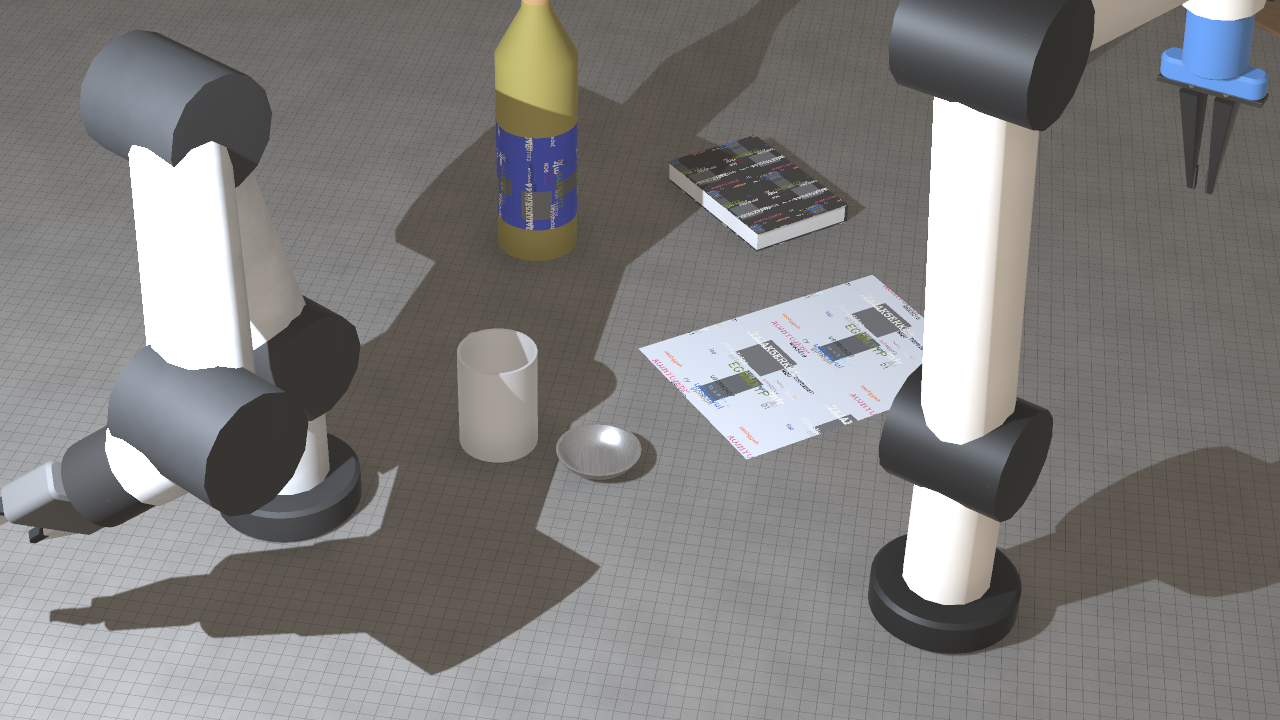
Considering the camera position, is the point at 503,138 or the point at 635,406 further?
the point at 503,138

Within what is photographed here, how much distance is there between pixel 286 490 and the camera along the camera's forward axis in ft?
6.224

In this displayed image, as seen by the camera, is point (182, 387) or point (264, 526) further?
point (264, 526)

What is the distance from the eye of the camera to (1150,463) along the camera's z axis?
202.5cm

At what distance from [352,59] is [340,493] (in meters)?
0.918

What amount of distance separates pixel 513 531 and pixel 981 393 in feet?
1.603

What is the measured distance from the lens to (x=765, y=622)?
6.000 ft

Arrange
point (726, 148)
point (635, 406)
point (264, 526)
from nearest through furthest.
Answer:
1. point (264, 526)
2. point (635, 406)
3. point (726, 148)

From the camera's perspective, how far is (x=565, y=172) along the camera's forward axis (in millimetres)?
2241

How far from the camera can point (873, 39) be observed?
108.04 inches

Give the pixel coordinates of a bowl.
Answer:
(598, 450)

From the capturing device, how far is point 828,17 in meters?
2.793

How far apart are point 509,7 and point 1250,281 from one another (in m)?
1.060

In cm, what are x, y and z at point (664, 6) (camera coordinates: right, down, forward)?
(3.3, -47.7, 280.9)

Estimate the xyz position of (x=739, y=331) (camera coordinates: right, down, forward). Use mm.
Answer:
(105, -30, 2190)

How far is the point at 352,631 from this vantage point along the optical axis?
1.807 m

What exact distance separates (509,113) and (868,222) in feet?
1.472

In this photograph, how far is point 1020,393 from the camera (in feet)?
6.932
